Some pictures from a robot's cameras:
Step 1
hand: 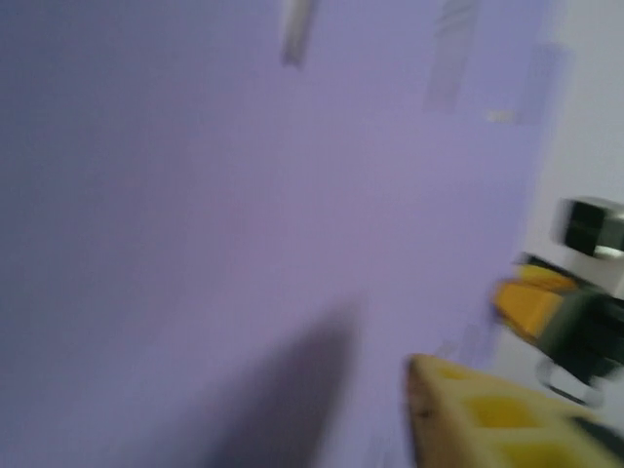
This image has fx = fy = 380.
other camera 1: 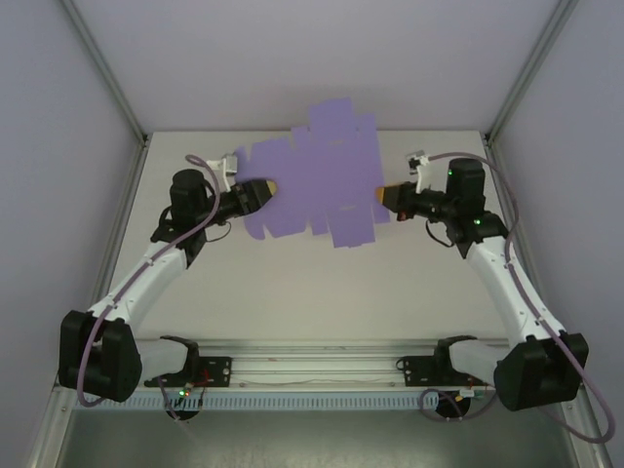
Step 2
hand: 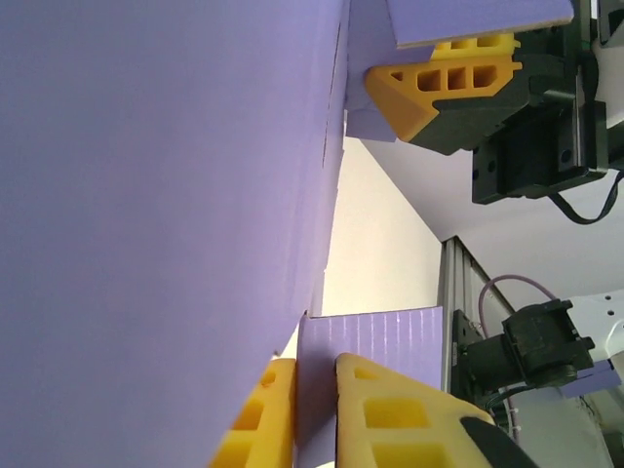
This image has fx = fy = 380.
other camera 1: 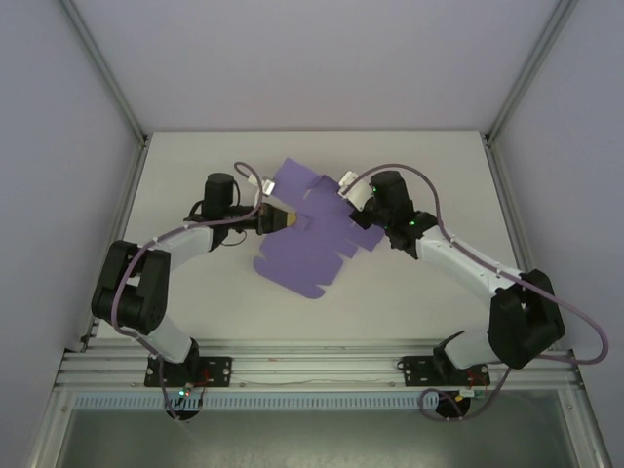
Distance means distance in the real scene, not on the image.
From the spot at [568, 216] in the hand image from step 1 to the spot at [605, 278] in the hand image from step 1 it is 6 cm.
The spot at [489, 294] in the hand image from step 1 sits 27 cm from the camera.
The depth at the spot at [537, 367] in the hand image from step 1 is 69 cm.
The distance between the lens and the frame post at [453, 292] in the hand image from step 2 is 65 cm.
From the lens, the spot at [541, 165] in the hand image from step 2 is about 19 cm away.
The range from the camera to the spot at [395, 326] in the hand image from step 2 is 10 cm.
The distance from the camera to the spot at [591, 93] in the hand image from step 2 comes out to 18 cm.
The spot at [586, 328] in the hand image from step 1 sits 30 cm from the camera.
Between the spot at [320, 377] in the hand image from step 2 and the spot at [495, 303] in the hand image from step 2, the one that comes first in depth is the spot at [320, 377] in the hand image from step 2.
